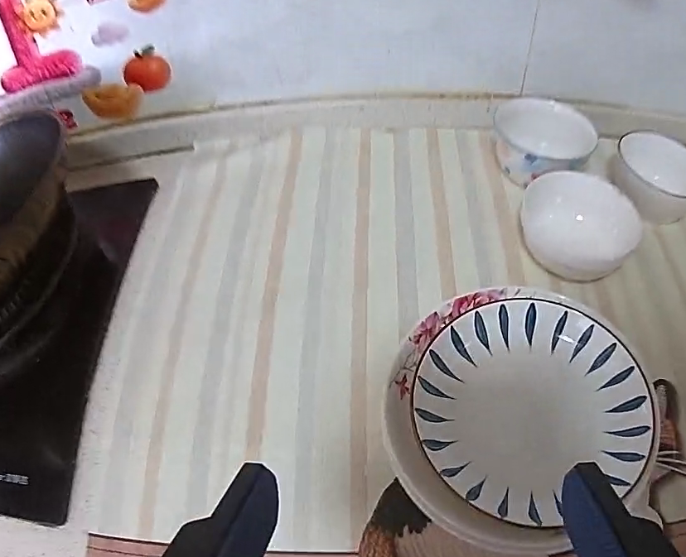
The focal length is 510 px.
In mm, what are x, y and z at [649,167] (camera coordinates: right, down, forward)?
(335, -135, 483)

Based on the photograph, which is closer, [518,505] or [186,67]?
[518,505]

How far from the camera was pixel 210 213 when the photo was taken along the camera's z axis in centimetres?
53.1

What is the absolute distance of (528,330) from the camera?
1.216 ft

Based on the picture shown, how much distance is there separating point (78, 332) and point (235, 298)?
6.54 inches

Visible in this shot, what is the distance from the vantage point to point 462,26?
1.605 feet

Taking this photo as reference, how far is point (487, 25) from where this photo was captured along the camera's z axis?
48.5cm

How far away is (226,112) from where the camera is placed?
58.5cm

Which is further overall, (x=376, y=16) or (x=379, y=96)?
(x=379, y=96)

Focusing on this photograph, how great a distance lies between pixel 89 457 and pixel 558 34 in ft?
2.04

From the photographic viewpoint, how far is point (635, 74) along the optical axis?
1.649 feet

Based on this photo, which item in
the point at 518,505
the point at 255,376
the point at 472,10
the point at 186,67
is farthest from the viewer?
the point at 186,67

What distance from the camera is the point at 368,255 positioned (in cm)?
47.1

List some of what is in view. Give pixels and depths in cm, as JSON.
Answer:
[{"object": "white ceramic plate", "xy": [534, 413], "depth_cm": 34.3}]

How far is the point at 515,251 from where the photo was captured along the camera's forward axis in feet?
1.51

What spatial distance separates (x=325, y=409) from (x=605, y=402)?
0.702ft

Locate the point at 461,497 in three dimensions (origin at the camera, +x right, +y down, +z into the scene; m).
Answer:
(0.070, 0.133, 0.281)

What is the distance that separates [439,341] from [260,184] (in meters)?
0.29
